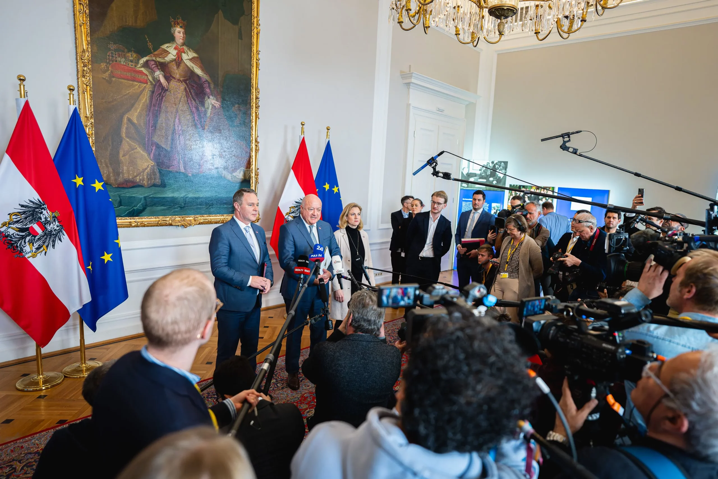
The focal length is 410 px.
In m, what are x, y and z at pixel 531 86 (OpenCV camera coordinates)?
(3.31, -2.93, 7.87)

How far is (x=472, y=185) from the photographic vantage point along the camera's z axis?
826 cm

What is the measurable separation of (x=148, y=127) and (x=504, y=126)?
6.69 m

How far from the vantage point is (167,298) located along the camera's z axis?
105cm

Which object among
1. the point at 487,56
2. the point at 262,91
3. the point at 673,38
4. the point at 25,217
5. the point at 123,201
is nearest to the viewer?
the point at 25,217

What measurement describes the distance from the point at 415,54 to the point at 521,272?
15.2 ft

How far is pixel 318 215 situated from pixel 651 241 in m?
2.29

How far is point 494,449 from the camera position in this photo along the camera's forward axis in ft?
2.93

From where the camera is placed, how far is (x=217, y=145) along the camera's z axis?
14.6ft

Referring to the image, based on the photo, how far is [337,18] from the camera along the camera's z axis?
5.44 m

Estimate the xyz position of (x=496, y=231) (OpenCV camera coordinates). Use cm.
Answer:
(162, -9, 487)

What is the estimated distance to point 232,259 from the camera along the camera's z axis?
2947 mm

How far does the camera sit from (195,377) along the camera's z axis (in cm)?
111

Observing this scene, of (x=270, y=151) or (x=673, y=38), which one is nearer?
(x=270, y=151)

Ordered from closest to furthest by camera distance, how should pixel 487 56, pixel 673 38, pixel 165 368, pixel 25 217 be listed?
pixel 165 368 → pixel 25 217 → pixel 673 38 → pixel 487 56

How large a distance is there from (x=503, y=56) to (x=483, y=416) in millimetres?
8818

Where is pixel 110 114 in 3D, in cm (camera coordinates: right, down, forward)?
(-220, -111, 365)

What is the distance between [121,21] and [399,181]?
4.40m

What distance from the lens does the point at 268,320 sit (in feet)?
15.4

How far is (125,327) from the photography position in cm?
402

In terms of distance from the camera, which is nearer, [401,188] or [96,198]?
[96,198]

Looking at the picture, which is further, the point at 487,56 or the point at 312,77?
the point at 487,56

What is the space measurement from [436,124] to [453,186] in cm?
129
